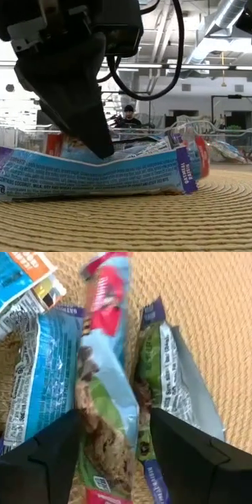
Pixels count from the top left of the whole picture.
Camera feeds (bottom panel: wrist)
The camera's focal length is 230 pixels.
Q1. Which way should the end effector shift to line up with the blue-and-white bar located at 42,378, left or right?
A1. left

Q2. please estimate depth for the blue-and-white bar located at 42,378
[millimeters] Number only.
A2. 105

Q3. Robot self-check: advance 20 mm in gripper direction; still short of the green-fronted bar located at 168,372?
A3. nope

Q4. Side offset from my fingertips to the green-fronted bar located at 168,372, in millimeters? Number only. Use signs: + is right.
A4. 25

